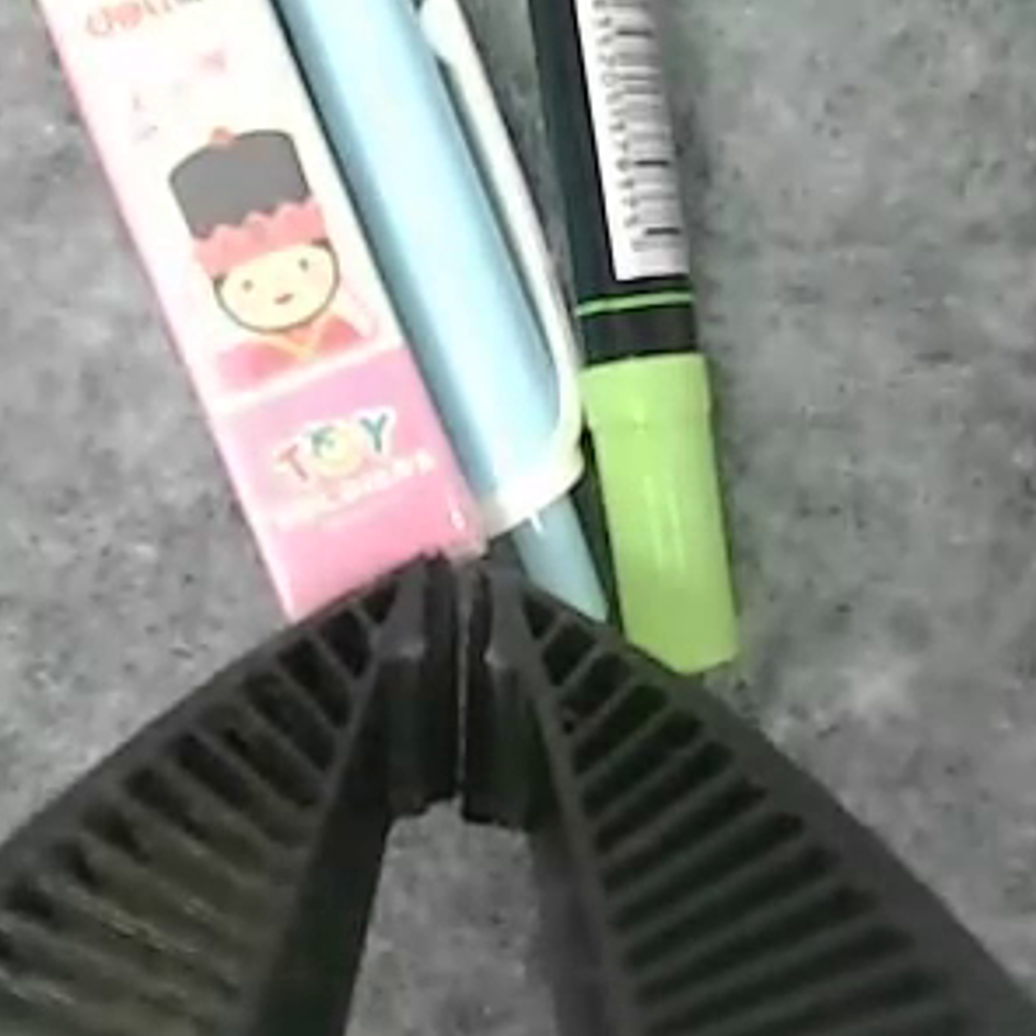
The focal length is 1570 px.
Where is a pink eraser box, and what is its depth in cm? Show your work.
Position in the image: (155, 5)
Edges: (146, 266), (340, 187)
Apparent size = √((340 - 146)² + (266 - 187)²) = 209 px
True size ≈ 1.6 cm
Distance from the camera = focal length × true size / apparent size = 1570 × 1.6 / 209 = 12.0 cm
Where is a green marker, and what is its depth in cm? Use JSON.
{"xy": [645, 390], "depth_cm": 12.7}
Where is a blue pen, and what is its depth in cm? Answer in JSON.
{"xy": [376, 50], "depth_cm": 12.8}
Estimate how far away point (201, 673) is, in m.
0.132
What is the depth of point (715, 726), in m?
0.105
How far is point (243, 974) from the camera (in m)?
0.085
